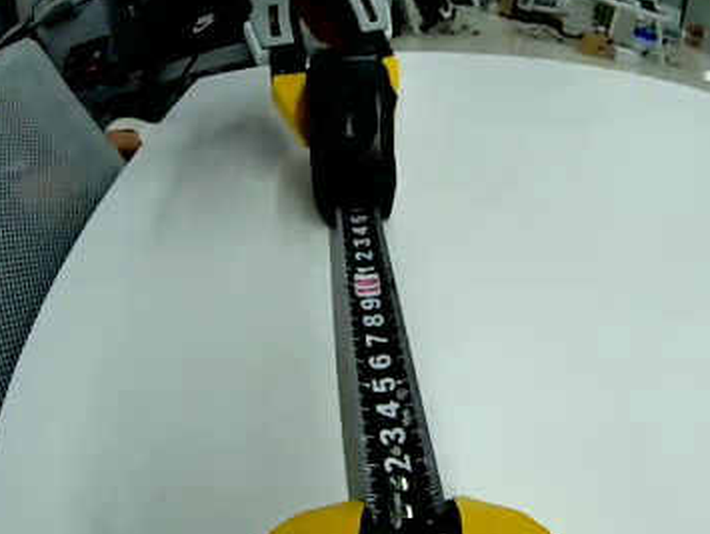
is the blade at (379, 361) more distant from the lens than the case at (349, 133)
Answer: no
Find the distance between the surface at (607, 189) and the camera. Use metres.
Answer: ~0.260 m
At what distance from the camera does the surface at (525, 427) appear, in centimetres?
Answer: ~14.0 cm
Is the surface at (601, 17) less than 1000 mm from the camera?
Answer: no
